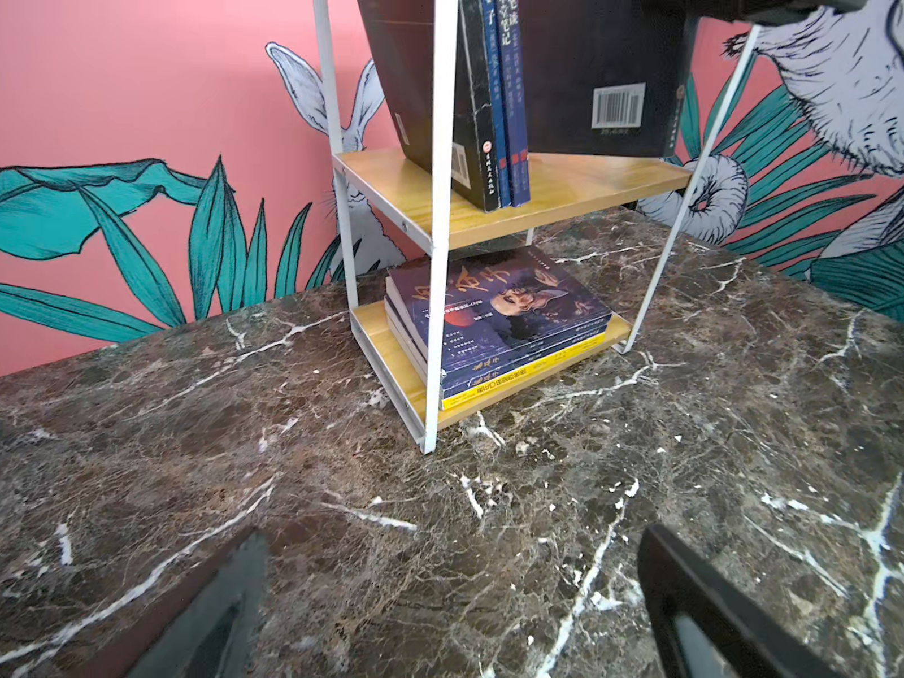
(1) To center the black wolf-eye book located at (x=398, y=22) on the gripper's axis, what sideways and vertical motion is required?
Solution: left by 30 millimetres, then up by 144 millimetres
